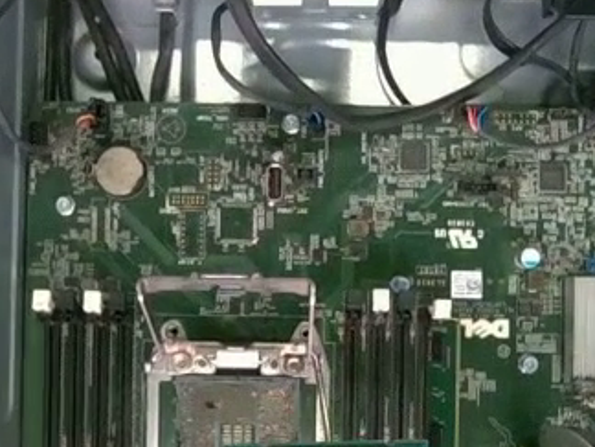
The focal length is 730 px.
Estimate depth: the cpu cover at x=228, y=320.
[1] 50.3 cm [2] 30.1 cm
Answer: [2] 30.1 cm
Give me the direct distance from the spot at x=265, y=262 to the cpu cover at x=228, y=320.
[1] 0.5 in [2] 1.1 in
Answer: [2] 1.1 in
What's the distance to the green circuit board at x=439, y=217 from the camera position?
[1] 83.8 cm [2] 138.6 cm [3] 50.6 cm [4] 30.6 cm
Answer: [4] 30.6 cm
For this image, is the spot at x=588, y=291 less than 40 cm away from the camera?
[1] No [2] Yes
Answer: [2] Yes
